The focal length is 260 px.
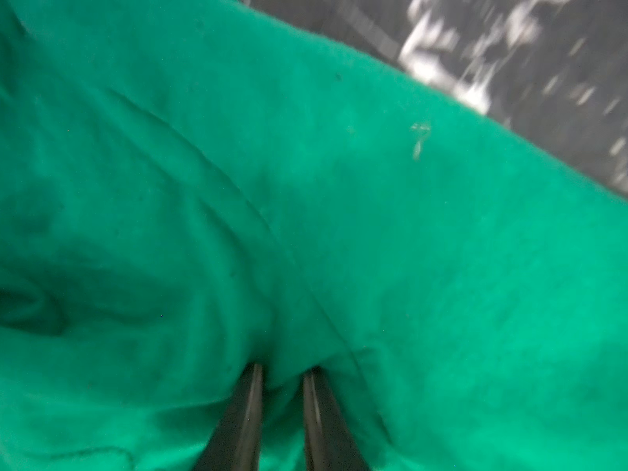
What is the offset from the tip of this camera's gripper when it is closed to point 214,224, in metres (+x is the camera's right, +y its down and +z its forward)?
(-0.025, -0.052, -0.007)

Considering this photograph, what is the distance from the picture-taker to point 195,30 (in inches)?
3.14

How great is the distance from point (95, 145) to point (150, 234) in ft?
0.110

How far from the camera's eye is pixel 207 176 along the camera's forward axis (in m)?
0.087

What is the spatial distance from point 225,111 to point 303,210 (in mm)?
40

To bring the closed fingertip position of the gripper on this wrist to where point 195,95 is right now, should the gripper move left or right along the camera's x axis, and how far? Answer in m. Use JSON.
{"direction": "left", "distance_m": 0.029}

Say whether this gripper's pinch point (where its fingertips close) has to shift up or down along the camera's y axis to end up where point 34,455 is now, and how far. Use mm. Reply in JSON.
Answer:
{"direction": "down", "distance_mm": 30}

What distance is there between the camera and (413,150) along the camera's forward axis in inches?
3.52

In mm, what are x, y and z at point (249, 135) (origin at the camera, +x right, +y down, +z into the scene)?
(-22, -32, 86)

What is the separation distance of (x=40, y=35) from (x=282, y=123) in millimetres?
85

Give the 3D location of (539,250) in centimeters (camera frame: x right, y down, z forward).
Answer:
(6.9, 0.4, 9.0)

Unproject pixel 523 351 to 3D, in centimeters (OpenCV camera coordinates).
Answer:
(6.6, 3.5, 9.3)

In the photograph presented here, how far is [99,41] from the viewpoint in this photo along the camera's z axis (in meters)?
0.077

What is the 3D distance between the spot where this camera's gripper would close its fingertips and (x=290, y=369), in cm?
0.5

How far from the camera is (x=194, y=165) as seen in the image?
0.086 metres

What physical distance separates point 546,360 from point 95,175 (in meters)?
0.158

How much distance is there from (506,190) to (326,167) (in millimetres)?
56

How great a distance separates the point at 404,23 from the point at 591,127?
0.199 ft

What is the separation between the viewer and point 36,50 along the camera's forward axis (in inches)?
3.02

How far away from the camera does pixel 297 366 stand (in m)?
0.093

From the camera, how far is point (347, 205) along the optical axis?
0.091m

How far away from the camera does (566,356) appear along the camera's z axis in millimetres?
91
